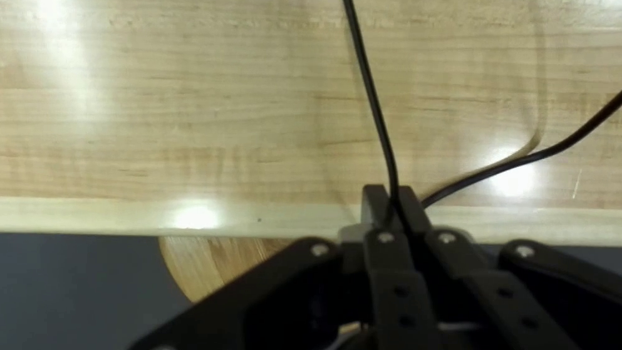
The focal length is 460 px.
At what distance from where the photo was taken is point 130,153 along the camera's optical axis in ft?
0.70

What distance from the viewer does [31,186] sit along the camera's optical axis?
0.728 ft

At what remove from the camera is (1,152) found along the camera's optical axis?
0.22 m

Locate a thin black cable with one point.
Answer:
(367, 73)

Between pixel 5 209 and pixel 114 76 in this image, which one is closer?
pixel 114 76

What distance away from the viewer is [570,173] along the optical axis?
211 mm

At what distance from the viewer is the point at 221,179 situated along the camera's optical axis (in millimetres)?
217

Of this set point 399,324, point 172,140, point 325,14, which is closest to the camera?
point 399,324

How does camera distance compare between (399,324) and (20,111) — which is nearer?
(399,324)

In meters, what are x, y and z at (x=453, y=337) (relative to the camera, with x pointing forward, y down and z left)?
(0.092, 0.032, -0.028)

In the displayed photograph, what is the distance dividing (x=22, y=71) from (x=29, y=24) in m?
0.02

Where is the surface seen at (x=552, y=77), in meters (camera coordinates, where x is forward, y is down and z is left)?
(0.197, -0.042, -0.104)

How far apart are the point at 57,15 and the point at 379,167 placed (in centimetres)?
15.5

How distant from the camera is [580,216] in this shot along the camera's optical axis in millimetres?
217

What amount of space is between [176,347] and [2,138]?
0.599 feet

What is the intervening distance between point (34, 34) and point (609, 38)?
0.24 meters

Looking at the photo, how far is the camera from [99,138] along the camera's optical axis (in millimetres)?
212

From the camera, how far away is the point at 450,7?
7.43 inches
